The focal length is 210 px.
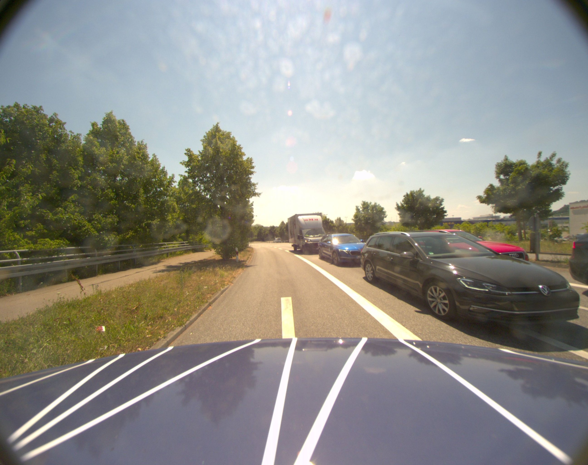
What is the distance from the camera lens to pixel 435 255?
4.87m

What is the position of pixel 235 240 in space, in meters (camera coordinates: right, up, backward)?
(-3.76, -0.35, -13.10)

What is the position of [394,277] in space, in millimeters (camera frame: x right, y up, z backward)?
(2191, -933, -4548)

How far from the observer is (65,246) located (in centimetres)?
753

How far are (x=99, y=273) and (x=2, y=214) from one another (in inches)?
133

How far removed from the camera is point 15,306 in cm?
510

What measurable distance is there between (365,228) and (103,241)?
41.1 metres

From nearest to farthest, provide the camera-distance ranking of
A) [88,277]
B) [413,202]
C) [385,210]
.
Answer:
[88,277], [413,202], [385,210]

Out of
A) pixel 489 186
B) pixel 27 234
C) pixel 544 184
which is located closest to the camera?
pixel 27 234

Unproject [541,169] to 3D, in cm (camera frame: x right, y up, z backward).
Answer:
(2162, 569, -1814)

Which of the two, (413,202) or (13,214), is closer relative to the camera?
(13,214)

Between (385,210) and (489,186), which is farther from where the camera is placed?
(385,210)

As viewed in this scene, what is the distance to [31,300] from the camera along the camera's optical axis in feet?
18.3

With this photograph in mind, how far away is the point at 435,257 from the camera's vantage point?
4925 millimetres

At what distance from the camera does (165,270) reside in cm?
1009

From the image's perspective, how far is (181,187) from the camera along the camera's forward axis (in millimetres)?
22523

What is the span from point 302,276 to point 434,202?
107ft

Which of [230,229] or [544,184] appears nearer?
[230,229]

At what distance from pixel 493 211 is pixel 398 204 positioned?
47.9ft

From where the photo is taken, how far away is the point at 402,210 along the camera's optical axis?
34567 millimetres

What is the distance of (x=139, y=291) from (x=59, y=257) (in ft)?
14.3

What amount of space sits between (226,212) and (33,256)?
7424mm

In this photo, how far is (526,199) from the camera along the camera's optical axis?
1801cm
